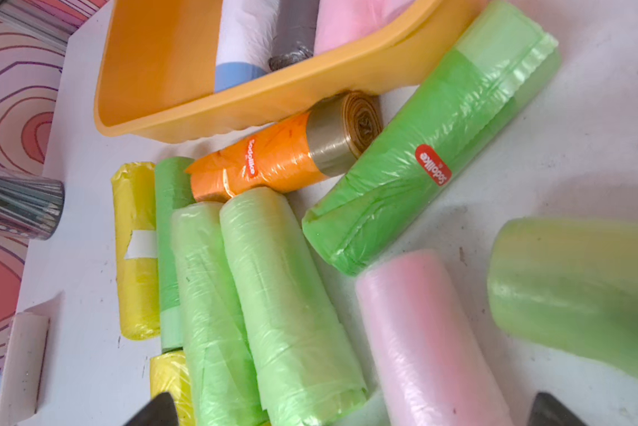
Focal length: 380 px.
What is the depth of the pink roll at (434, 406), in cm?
16.1
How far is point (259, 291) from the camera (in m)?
0.219
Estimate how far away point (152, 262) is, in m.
0.319
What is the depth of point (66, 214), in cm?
52.7
